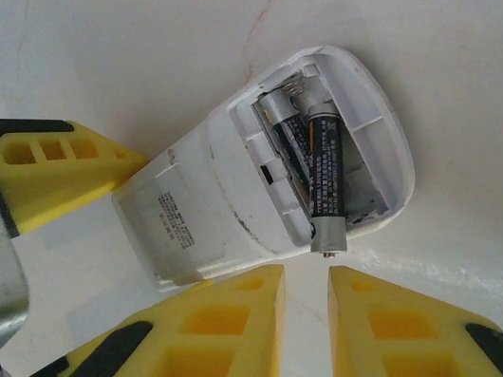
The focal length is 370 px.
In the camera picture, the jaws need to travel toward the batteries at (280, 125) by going up.
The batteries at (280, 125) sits four inches from the camera.
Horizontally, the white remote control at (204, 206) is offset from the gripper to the left.
